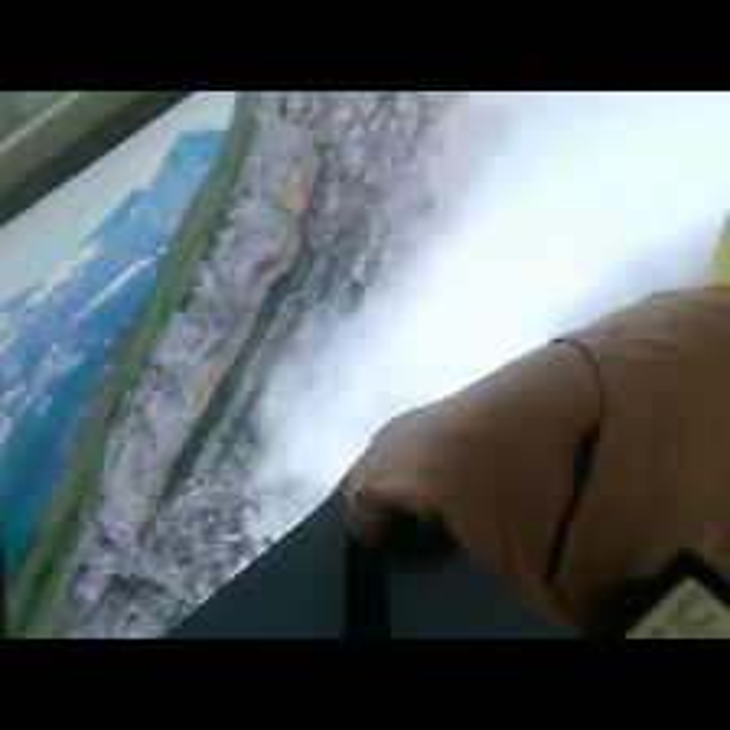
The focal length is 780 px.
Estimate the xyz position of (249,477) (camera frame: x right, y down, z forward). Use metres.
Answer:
(-0.078, 0.086, 0.675)

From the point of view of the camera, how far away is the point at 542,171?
0.634m

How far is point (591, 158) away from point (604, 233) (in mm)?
69

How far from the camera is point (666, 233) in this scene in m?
0.572

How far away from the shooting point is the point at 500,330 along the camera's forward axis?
60.3cm

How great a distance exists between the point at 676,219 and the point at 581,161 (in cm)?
9.2

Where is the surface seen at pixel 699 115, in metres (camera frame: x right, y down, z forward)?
(0.270, -0.197, 0.589)

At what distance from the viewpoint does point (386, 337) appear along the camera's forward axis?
65.3cm

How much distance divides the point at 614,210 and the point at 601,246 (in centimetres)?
3.1

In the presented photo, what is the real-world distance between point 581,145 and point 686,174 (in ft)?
0.282

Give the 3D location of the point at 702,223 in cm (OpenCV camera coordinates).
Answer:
(26.1, -11.1, 56.3)

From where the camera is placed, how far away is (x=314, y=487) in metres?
0.637

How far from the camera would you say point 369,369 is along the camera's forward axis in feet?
2.134

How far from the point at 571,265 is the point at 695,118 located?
14.3 centimetres

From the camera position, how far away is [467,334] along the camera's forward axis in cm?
61.6

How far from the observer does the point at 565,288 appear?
59.0 cm

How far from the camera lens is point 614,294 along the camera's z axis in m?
0.571

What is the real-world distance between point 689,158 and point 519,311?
0.166 meters
